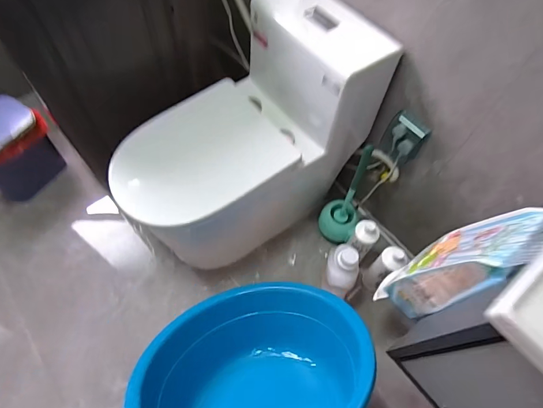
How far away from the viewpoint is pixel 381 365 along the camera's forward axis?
1.111 metres

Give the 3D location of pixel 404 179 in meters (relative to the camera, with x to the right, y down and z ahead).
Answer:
(0.428, -0.078, 1.137)

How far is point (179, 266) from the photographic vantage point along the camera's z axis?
3.958 feet

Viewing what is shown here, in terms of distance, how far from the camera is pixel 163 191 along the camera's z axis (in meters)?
1.051

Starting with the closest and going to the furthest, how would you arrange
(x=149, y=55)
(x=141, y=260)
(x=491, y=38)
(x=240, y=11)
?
(x=491, y=38), (x=149, y=55), (x=240, y=11), (x=141, y=260)

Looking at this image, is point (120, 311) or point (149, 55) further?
point (120, 311)

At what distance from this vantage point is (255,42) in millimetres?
1002

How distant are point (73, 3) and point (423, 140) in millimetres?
916

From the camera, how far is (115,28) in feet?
2.859

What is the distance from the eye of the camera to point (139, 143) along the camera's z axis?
96.5 cm

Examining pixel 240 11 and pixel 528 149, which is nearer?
pixel 528 149

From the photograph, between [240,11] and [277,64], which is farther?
[240,11]

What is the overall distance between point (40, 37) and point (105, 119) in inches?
10.55

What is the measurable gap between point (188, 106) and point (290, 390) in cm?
78.8

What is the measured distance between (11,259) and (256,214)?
0.911 m

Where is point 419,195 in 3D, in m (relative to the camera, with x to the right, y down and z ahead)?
(0.468, -0.026, 1.117)

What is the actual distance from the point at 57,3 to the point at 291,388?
100.1cm

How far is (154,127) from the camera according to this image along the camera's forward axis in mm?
985

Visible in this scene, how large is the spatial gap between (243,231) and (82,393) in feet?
2.148

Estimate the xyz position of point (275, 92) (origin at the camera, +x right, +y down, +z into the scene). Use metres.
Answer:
(0.012, -0.330, 1.038)

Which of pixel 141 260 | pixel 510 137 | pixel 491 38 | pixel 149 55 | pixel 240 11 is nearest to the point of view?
pixel 491 38

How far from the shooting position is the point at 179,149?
1046 millimetres

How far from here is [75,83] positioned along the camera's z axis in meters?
0.916
